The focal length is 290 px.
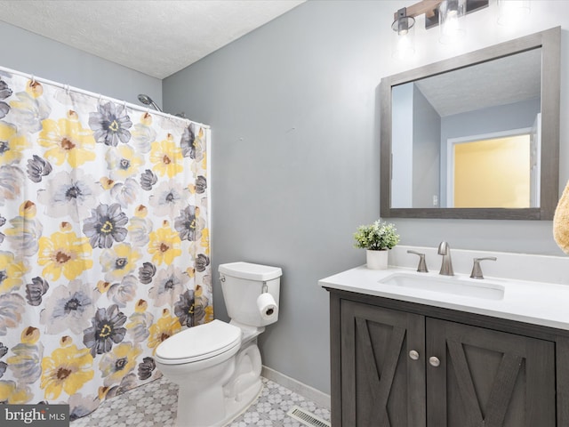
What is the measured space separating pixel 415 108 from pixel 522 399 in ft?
3.99

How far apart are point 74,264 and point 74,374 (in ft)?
2.05

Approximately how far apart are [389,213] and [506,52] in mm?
806

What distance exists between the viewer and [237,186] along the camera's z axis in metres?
2.22

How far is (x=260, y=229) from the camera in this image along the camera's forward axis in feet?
6.78

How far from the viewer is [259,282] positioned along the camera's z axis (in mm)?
1801

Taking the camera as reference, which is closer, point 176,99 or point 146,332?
point 146,332

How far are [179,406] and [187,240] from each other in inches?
43.2

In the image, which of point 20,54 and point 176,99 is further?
point 176,99

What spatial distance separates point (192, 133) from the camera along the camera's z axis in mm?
2309

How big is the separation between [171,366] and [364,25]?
2.00 meters

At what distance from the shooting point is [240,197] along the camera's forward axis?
2201 mm

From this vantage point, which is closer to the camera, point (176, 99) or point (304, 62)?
point (304, 62)

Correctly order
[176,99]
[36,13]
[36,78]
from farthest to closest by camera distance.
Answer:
1. [176,99]
2. [36,13]
3. [36,78]

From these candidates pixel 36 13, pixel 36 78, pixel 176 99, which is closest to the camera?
pixel 36 78

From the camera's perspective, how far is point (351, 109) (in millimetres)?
1623

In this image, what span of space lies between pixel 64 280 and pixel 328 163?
1.65 m

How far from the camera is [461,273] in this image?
128cm

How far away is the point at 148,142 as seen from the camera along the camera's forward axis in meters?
2.04

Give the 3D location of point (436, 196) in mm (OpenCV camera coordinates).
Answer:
(713, -81, 1368)

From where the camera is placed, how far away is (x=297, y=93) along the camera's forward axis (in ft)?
6.07

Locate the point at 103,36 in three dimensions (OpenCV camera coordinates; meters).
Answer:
(-1.33, -1.30, 2.15)

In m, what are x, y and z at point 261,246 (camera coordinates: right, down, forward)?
(-0.16, 0.23, 2.06)
